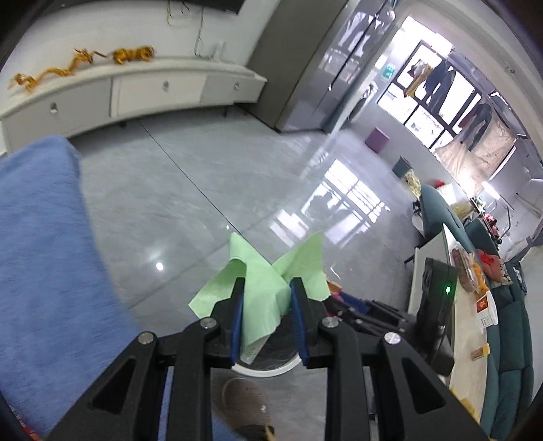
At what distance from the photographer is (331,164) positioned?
1.719 metres

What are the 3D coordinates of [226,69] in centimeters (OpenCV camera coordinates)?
(-28.1, -106.7, 108.0)

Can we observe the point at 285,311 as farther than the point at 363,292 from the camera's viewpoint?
No

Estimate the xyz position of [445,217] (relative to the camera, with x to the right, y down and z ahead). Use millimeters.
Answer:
(1586, -100, 1363)

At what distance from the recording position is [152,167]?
861mm

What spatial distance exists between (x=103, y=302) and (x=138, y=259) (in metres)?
0.201

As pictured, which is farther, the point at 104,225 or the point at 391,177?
the point at 391,177

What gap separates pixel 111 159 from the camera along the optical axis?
30.39 inches

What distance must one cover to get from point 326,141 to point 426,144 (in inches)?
89.21

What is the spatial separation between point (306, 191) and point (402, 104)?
3.152 metres

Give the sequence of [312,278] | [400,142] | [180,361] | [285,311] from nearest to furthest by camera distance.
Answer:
[180,361], [285,311], [312,278], [400,142]

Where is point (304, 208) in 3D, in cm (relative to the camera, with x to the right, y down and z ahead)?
(20.0, -11.1, 114.5)

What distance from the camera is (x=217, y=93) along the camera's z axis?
1.188 metres

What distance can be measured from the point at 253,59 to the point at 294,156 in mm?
991

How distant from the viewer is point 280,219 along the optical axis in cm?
100.8

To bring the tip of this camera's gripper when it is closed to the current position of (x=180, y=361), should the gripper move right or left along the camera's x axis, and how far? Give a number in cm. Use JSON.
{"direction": "left", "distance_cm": 2.8}

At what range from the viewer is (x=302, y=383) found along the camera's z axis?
0.560m

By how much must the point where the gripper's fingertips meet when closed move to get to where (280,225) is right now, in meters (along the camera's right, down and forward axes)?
(0.058, -0.051, 0.855)

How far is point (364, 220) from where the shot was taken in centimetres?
137.8

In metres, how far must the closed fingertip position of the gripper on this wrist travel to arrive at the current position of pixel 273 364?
0.329

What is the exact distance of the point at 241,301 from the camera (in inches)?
3.76

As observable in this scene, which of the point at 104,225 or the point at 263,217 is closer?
the point at 104,225

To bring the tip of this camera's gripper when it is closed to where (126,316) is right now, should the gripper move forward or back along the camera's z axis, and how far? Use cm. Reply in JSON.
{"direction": "forward", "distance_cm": 34.5}

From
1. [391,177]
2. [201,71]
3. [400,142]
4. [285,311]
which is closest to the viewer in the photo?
[285,311]

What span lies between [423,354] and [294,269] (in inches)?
5.88

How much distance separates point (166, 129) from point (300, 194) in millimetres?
935

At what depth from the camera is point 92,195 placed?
2.065ft
